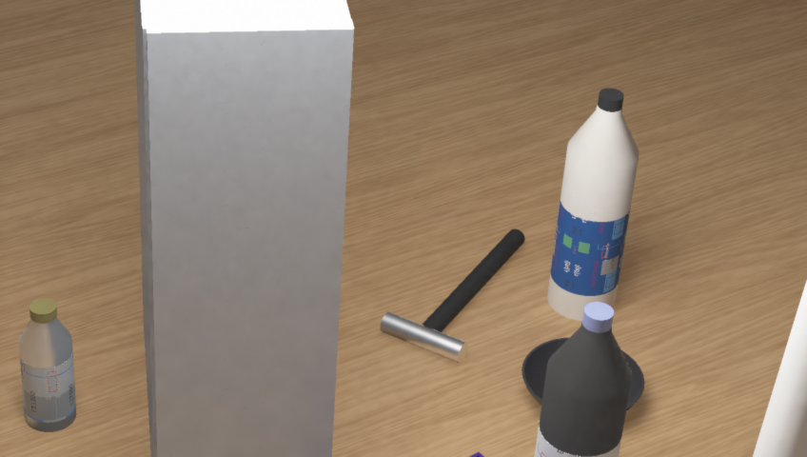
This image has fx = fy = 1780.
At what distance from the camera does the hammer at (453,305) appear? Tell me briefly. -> I'd estimate 2.25m.
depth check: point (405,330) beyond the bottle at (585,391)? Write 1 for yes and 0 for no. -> 1
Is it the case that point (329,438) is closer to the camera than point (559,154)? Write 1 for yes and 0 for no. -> 1
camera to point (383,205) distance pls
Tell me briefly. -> It's 2.47m away.
